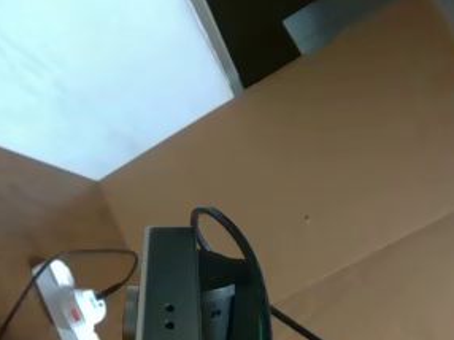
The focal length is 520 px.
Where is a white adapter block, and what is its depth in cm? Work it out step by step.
Pixel: (78, 310)
Opposite edges: (57, 329), (105, 307)
Apparent size = √((105 − 57)² + (329 − 307)²) = 53 px
True size ≈ 6.7 cm
Distance from the camera = focal length × true size / apparent size = 520 × 6.7 / 53 = 65.7 cm
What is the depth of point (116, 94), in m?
0.82
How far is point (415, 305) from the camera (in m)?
0.92
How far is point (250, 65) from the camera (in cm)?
104.6
